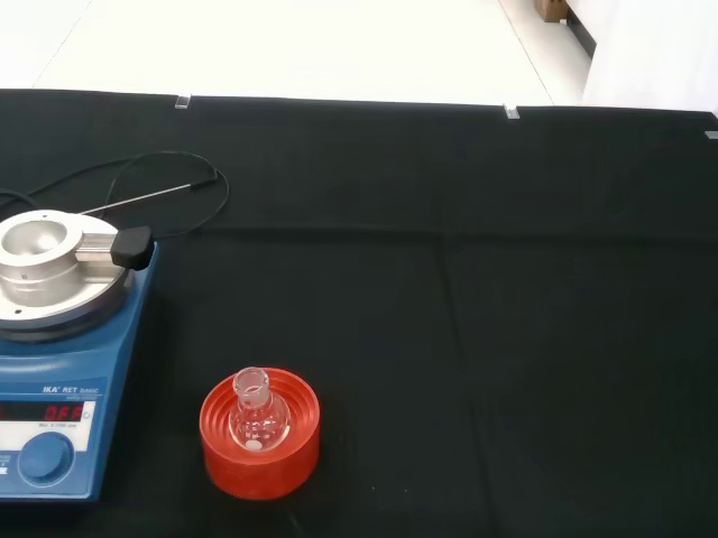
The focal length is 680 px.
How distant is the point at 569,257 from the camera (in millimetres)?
789

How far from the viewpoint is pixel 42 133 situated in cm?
91.6

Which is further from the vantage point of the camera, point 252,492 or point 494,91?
point 494,91

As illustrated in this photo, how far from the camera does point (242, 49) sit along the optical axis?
2.750 metres

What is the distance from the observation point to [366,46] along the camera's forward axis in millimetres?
2859

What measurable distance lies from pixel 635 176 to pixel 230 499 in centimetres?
68.3

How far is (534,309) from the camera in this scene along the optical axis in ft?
2.361

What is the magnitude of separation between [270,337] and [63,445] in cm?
21.3

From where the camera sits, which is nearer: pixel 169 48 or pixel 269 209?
pixel 269 209

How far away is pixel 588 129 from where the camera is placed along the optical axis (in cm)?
102.0

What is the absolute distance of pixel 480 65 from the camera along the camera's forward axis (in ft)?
9.173

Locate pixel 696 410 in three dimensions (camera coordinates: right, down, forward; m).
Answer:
(0.306, 0.129, 0.632)

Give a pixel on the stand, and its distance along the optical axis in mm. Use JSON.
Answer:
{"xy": [260, 478], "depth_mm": 522}

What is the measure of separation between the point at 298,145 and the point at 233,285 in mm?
291

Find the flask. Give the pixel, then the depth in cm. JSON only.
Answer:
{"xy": [258, 413], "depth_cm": 52.9}

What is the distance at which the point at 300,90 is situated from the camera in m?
2.531

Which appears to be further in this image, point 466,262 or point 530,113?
point 530,113

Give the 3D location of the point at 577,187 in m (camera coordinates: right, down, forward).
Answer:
(0.282, -0.107, 0.899)

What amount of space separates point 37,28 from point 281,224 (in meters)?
2.363
